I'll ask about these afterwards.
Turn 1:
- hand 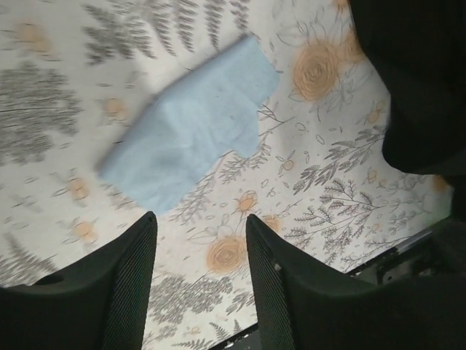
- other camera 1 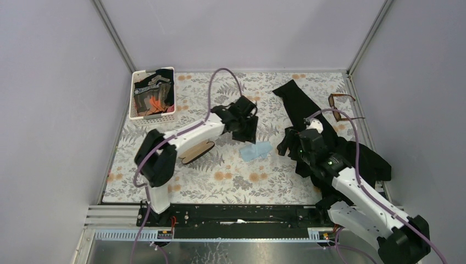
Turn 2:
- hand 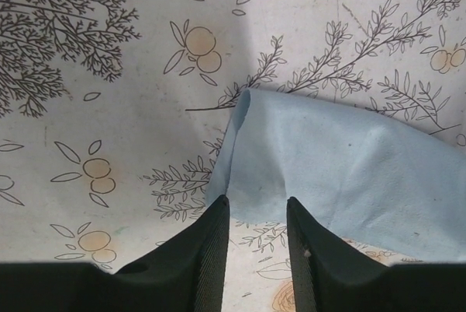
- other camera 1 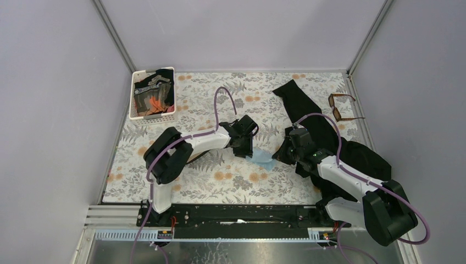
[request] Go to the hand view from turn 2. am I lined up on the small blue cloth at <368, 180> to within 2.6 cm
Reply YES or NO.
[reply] NO
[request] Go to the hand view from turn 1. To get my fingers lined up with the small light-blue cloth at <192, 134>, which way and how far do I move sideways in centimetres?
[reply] Left 0.8 cm
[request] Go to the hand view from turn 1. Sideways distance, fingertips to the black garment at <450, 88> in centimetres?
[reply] Right 20.5 cm
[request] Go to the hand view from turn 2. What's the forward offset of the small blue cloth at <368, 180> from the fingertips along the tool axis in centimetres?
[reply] ~0.8 cm
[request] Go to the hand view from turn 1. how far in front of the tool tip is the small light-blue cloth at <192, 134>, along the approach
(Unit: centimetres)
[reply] ~9.0 cm
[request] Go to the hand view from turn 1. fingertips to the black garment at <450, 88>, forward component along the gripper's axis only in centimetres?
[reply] ~14.2 cm
